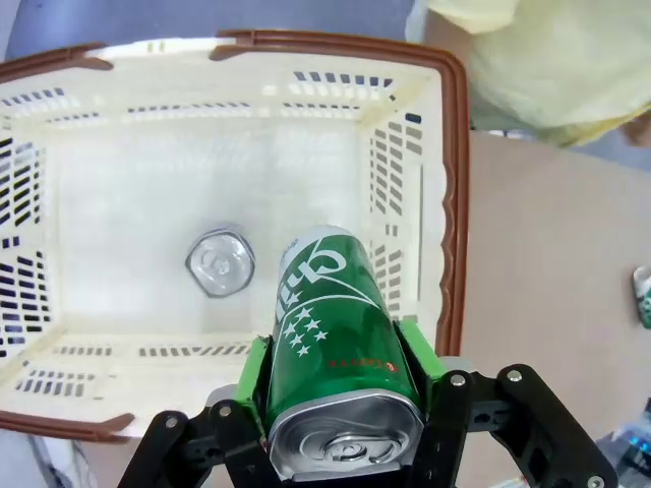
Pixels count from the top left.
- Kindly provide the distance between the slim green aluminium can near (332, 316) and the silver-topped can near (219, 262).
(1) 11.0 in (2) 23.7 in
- 1
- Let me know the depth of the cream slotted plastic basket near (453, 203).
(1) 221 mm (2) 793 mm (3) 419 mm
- 1
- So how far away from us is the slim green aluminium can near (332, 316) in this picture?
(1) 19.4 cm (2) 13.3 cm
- 2
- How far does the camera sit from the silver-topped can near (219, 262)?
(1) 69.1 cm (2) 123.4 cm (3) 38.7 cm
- 3
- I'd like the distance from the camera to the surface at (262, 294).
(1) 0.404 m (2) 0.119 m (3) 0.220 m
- 1
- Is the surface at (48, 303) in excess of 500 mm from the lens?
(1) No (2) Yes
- 1
